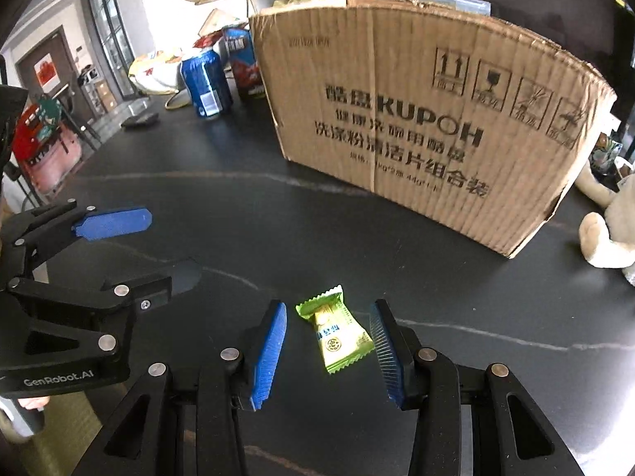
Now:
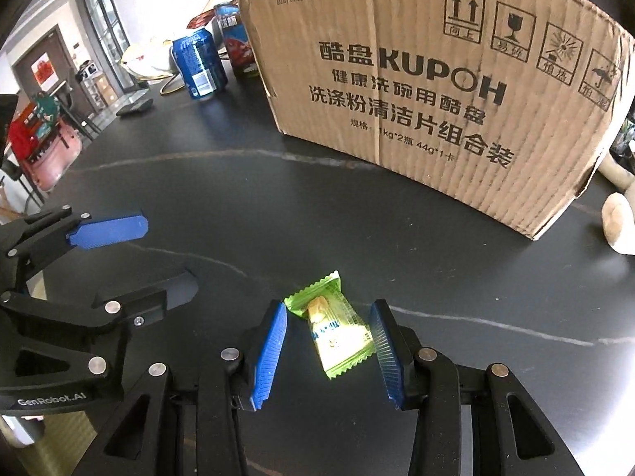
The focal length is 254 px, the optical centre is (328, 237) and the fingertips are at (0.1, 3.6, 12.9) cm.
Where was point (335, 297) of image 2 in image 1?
[338, 306]
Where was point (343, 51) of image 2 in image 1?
[346, 95]
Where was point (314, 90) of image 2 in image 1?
[319, 125]
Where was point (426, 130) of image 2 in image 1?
[414, 166]
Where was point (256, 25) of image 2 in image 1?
[269, 62]
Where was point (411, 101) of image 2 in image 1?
[403, 141]
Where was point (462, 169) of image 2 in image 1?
[446, 199]
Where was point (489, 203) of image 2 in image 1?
[469, 227]
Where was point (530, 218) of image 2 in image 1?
[506, 240]
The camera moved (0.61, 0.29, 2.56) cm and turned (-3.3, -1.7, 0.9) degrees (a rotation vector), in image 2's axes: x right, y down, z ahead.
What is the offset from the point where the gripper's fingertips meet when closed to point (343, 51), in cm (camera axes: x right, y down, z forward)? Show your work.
Same point in image 1: (346, 95)
Lens distortion: too large to triangulate
Depth by eye ≈ 11.1 cm
Right of the camera ≈ 0.8 cm
Down from the camera ≈ -10.1 cm
From the fingertips = (right, down, depth) − fingertips = (0.8, -10.1, 11.1) − (0.1, 3.6, 12.9) = (0.7, -13.7, -1.8) cm
If I closed now, would that point be between the fingertips? no
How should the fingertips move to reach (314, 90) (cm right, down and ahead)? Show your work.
Same point in image 1: (319, 125)
Lens distortion: too large to triangulate
Depth by eye ≈ 14.9 cm
Right of the camera ≈ -0.9 cm
Down from the camera ≈ -9.9 cm
From the fingertips = (right, down, depth) − fingertips = (-0.9, -9.9, 14.9) − (0.1, 3.6, 12.9) = (-1.0, -13.5, 2.0) cm
If I closed now, would that point be between the fingertips? no
